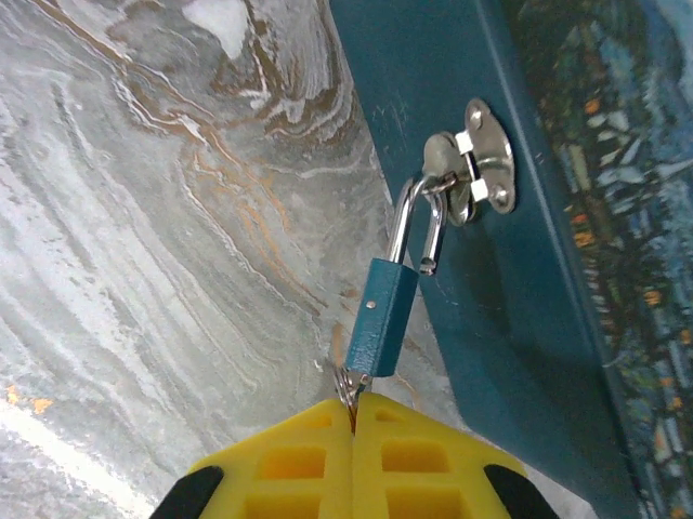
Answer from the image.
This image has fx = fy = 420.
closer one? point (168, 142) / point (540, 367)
Point (540, 367)

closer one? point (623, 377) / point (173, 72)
Point (623, 377)

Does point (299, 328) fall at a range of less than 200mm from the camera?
Yes

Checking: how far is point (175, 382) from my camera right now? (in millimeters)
125mm

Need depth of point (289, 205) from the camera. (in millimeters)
137mm

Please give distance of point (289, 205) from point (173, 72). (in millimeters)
55mm

